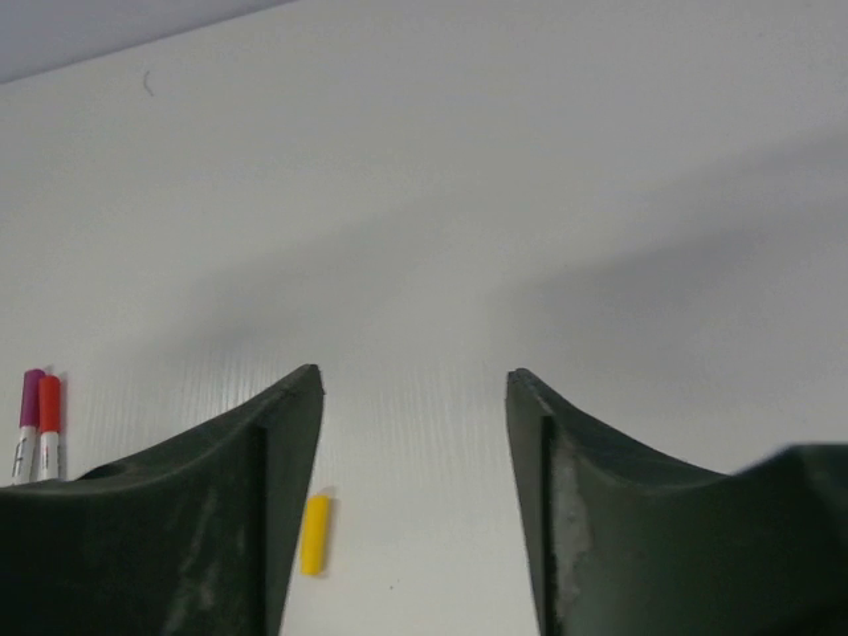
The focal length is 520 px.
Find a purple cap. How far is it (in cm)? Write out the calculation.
Position in the image: (31, 378)
Edges: (29, 424), (35, 370)
Apparent span = √((35 - 29)² + (424 - 370)²) = 54 px
Physical span ≈ 3.9 cm
Distance = focal length × physical span / apparent span = 520 × 3.9 / 54 = 37.6 cm
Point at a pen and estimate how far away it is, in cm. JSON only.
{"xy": [21, 469], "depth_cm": 34.6}
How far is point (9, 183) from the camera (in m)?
0.469
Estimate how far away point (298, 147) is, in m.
0.408
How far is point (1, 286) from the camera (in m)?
0.423
